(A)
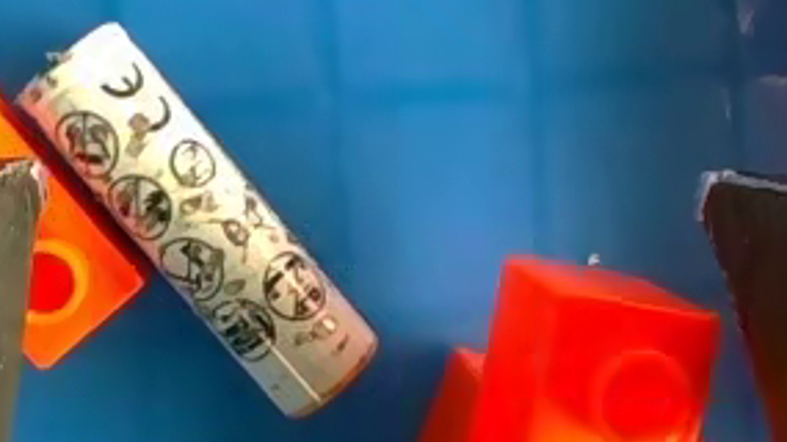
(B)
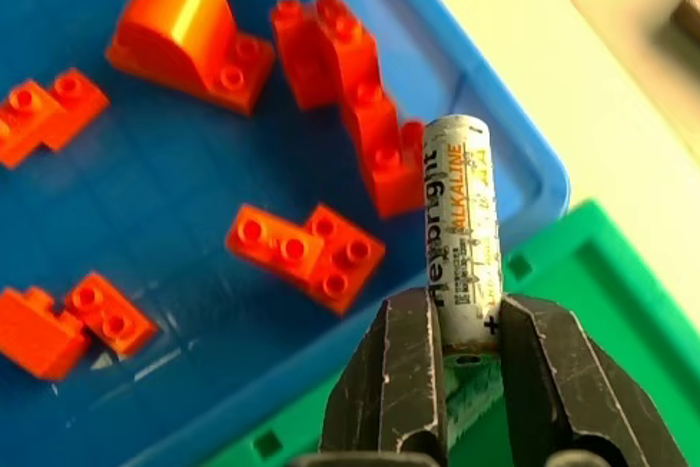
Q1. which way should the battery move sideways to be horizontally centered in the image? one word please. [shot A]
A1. Right.

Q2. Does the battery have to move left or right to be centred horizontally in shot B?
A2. Left.

